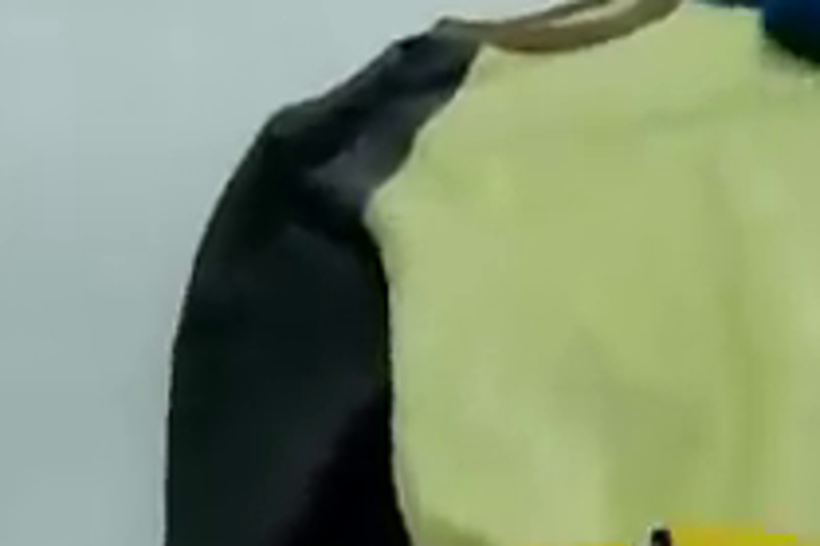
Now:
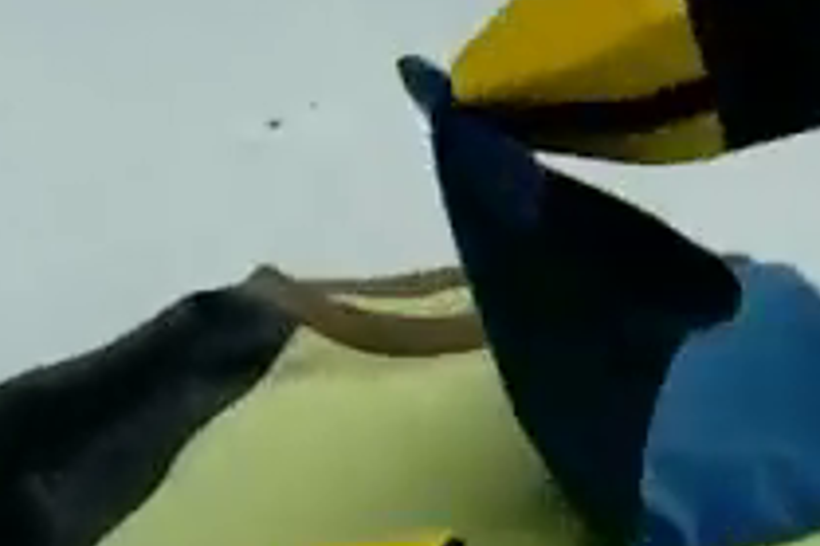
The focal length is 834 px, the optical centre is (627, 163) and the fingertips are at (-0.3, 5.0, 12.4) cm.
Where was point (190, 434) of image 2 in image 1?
[420, 124]
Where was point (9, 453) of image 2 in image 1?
[294, 158]
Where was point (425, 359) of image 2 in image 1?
[588, 48]
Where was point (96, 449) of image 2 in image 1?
[350, 148]
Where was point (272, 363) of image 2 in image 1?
[467, 74]
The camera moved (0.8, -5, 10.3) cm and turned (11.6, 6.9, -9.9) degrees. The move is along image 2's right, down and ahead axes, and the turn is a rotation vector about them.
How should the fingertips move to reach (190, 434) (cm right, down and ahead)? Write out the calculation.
Same point in image 1: (420, 124)
Lens distortion: too large to triangulate
Estimated depth ~ 22.1 cm
Right of the camera ~ -13.4 cm
Down from the camera ~ 8.3 cm
Offset = (right, down, depth) - fingertips = (-13.4, 8.3, 22.1) - (-0.3, 5.0, 12.4) = (-13.1, 3.3, 9.7) cm
Would the fingertips close on that exact spot? no
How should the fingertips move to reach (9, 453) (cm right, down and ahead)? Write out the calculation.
Same point in image 1: (294, 158)
Lens distortion: too large to triangulate
Estimated depth ~ 16.8 cm
Right of the camera ~ -16.6 cm
Down from the camera ~ 7.8 cm
Offset = (right, down, depth) - fingertips = (-16.6, 7.8, 16.8) - (-0.3, 5.0, 12.4) = (-16.3, 2.8, 4.4) cm
Would the fingertips close on that exact spot? no
